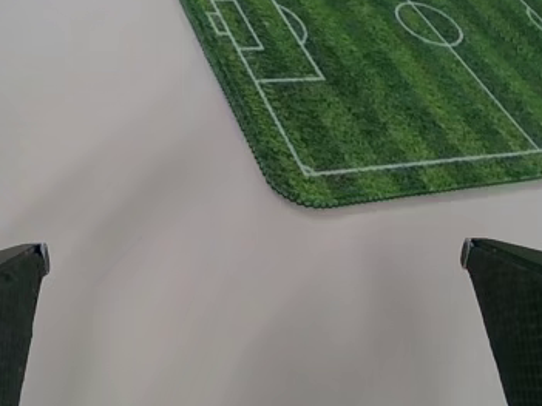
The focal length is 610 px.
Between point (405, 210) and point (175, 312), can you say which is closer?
point (175, 312)

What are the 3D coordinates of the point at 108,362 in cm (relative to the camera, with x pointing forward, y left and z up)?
(14.5, 3.9, -3.9)

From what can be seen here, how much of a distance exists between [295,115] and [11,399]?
0.517 ft

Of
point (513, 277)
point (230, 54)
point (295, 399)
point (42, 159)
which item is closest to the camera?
point (513, 277)

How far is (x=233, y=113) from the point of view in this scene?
21.7 centimetres

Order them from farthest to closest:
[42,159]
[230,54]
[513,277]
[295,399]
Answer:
[230,54] > [42,159] > [295,399] > [513,277]

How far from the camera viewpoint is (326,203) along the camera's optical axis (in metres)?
0.197

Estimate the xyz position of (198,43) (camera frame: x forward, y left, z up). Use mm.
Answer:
(241, 29, 63)

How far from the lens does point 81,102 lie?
0.204 metres

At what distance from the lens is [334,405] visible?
15.2 centimetres

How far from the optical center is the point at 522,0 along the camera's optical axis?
33.4 centimetres

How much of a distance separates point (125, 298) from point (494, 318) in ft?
0.311

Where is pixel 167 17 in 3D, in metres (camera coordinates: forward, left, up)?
(0.248, 0.042, 0.076)

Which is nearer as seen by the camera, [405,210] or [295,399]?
[295,399]

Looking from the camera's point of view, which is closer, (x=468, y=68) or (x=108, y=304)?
(x=108, y=304)

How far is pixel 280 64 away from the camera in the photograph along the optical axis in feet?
0.795

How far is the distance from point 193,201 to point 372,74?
0.106 m

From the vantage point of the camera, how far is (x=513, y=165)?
23.4 centimetres

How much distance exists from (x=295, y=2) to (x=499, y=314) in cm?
21.0

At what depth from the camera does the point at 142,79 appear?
219 millimetres

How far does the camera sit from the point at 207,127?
20.9cm

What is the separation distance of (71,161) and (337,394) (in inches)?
4.10

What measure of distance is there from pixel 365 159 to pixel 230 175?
0.050 meters
